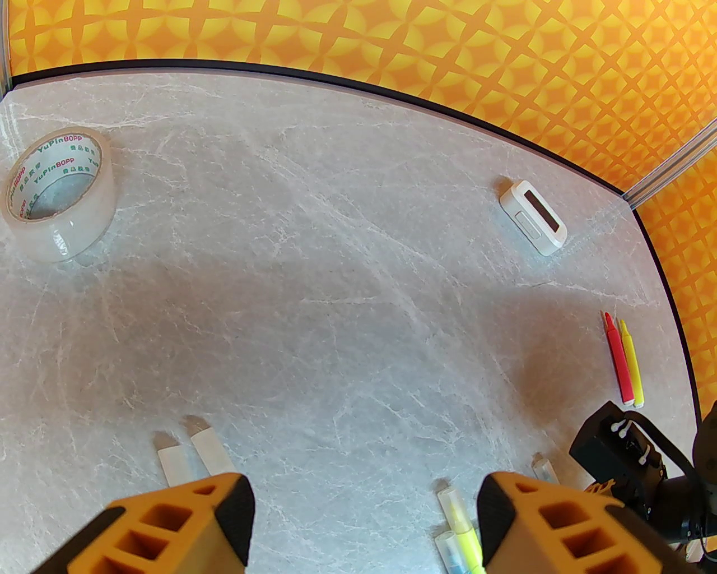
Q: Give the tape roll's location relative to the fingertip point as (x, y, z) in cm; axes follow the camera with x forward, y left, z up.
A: (11.5, 22.4, 12.1)
